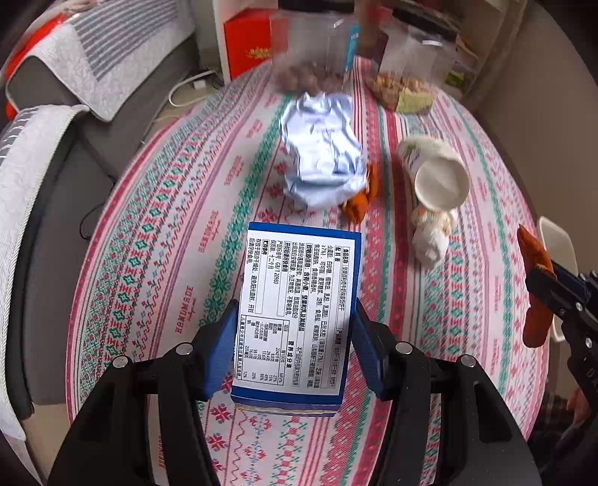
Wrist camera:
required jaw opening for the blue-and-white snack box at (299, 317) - 2.1 inches
